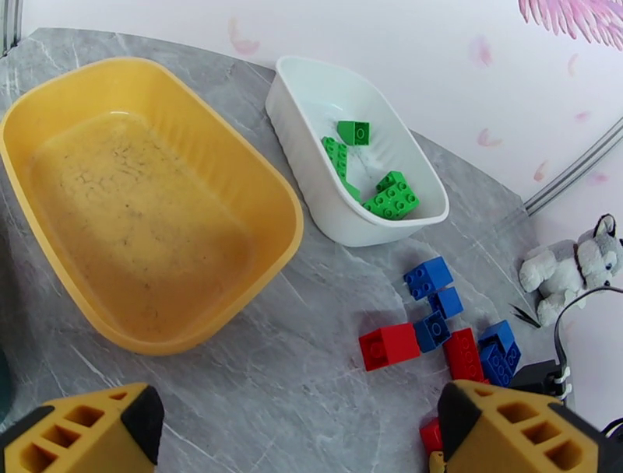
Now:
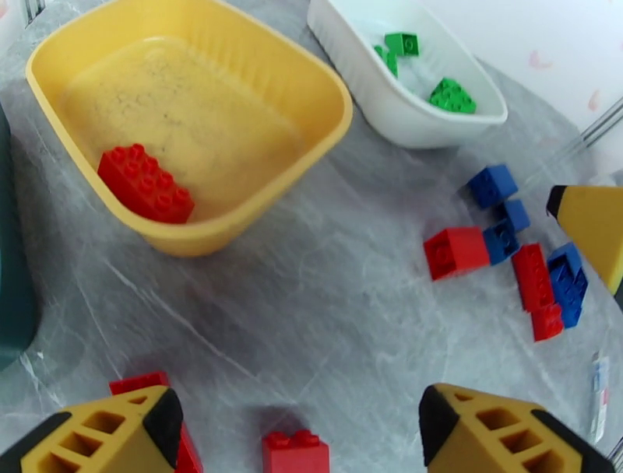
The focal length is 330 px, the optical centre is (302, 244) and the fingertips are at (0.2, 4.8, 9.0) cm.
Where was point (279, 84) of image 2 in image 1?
[235, 186]
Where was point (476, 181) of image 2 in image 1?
[412, 276]
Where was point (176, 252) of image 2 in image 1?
[141, 352]
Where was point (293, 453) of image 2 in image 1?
out of view
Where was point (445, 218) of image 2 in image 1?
[380, 313]
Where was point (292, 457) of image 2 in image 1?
out of view
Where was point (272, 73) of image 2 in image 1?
[229, 173]
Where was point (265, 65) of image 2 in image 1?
[224, 165]
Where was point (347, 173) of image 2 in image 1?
[291, 273]
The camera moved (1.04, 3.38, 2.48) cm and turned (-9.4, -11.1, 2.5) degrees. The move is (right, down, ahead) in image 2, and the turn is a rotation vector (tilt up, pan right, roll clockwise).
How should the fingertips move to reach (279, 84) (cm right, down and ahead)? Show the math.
Same point in image 1: (235, 186)
Lens distortion: too large to triangulate
Estimated depth ≈ 22.6 cm
Right of the camera ≈ -1.7 cm
Down from the camera ≈ -12.0 cm
Offset = (right, down, depth) − fingertips = (-1.7, -12.0, 22.6) − (0.2, 4.8, 9.0) = (-1.9, -16.8, 13.6) cm
Is that point where the fingertips would close? no
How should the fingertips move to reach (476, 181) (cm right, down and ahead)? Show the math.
Same point in image 1: (412, 276)
Lens distortion: too large to triangulate
Estimated depth ≈ 27.6 cm
Right of the camera ≈ 16.6 cm
Down from the camera ≈ -6.0 cm
Offset = (right, down, depth) − fingertips = (16.6, -6.0, 27.6) − (0.2, 4.8, 9.0) = (16.4, -10.8, 18.6) cm
Is that point where the fingertips would close? no
